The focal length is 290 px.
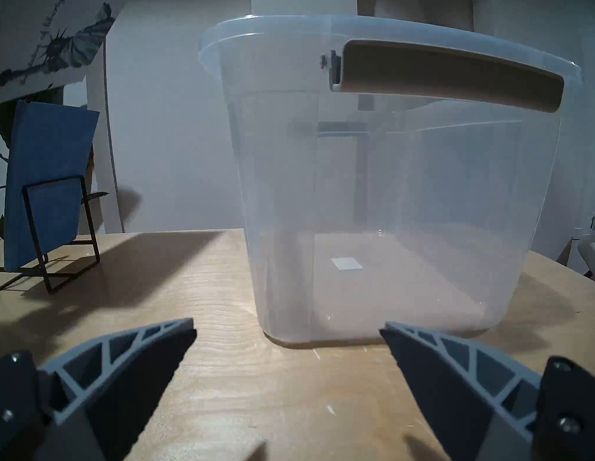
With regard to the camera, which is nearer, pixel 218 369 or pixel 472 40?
pixel 472 40

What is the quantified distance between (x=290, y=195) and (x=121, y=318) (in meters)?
0.230

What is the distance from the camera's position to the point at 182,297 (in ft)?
1.040

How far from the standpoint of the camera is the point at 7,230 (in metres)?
0.277

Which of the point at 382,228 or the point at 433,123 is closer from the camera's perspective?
the point at 433,123

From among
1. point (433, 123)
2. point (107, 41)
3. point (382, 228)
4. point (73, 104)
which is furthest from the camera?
point (107, 41)

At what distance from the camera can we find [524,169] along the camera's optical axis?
18.6 cm

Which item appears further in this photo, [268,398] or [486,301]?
[486,301]

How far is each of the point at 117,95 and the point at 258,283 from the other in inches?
65.52

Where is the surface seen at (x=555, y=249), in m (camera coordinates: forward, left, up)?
(1.721, -1.768, -0.119)

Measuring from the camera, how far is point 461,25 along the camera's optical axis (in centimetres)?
149.5

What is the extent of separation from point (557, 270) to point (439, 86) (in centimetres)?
41.7

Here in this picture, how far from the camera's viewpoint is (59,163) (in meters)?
0.335

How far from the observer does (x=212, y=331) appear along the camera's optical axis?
254 mm

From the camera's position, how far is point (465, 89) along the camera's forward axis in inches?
5.27

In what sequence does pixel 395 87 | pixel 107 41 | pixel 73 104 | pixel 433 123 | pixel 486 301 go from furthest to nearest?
1. pixel 107 41
2. pixel 73 104
3. pixel 486 301
4. pixel 433 123
5. pixel 395 87

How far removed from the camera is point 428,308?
0.221 metres

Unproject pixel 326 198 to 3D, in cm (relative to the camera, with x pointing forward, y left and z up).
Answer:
(18.1, -1.9, 2.0)

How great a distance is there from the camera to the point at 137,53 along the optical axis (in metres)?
1.340

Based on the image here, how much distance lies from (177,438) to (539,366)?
269 mm

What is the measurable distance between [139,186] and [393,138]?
1637 mm

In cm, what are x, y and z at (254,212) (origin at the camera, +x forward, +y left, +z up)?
(19.0, 2.9, 1.2)

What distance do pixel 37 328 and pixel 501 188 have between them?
0.434 metres
